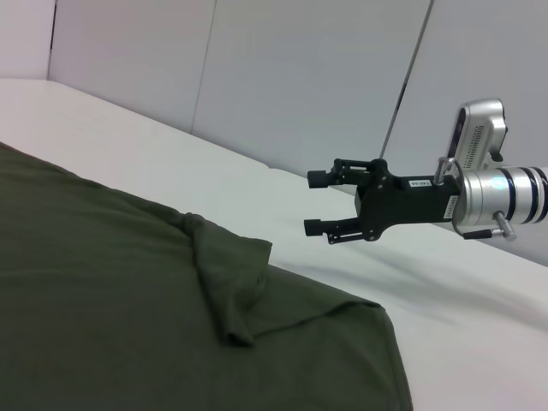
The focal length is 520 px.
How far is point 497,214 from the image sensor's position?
49.9 cm

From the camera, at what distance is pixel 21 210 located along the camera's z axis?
0.531 meters

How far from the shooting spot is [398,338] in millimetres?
477

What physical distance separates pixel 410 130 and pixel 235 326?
1.762 feet

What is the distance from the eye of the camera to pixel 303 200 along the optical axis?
2.631 feet

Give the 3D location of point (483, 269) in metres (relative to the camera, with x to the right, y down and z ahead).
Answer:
(0.288, 0.081, 0.704)

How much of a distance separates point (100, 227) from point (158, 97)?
0.562 meters

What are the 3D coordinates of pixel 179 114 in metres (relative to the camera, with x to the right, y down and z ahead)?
(-0.175, -0.187, 1.030)

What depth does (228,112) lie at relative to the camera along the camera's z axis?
980 mm

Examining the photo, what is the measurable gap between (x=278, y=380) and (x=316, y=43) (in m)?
0.649

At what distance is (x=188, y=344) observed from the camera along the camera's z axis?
387mm

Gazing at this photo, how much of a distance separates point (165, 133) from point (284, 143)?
226 millimetres

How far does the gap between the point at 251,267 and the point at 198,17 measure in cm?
62.1

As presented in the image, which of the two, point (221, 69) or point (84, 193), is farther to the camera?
point (221, 69)

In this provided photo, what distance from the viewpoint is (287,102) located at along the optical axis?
0.922 metres

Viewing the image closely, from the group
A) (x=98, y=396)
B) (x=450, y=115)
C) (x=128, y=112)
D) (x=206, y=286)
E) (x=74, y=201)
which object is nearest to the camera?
(x=98, y=396)

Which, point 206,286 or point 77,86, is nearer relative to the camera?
point 206,286

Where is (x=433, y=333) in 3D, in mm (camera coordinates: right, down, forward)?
(158, 119, 501)

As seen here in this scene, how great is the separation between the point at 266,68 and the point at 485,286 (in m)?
0.519

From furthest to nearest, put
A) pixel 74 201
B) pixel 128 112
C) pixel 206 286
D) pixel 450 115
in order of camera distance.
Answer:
pixel 128 112 > pixel 450 115 > pixel 74 201 > pixel 206 286

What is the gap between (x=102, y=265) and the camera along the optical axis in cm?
46.6

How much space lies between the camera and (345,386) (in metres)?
0.384

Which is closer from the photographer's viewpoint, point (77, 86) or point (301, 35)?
point (301, 35)
